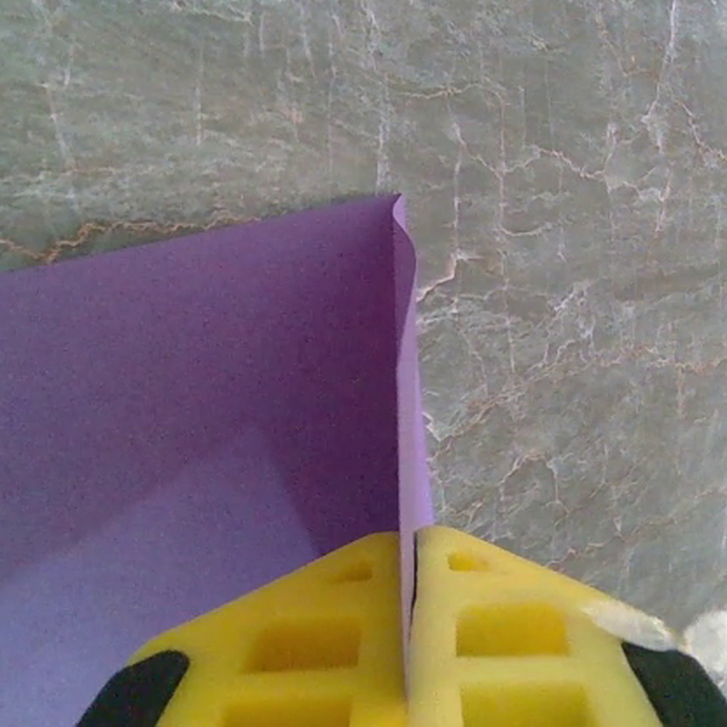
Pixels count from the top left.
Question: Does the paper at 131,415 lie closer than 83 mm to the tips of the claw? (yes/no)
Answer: Yes

